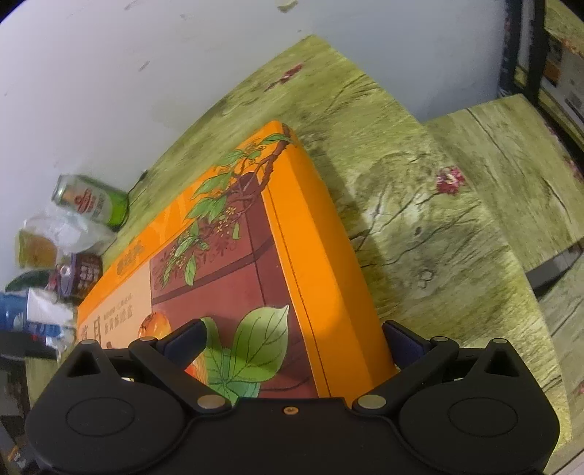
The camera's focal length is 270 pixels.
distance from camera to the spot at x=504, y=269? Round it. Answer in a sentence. From where the picture was taken, the spot at x=504, y=269 is about 6 in away.
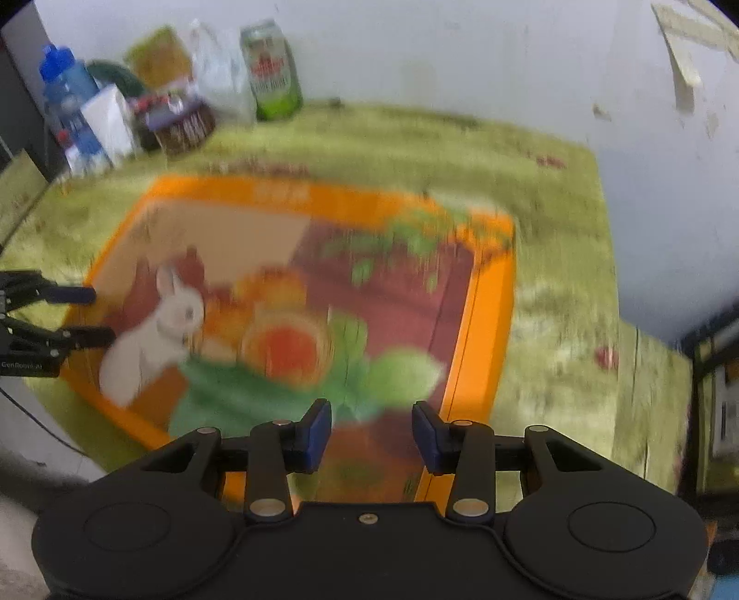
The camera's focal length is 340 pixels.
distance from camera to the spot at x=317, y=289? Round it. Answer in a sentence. From where the picture was taken, the spot at x=317, y=289 is about 9 in away.
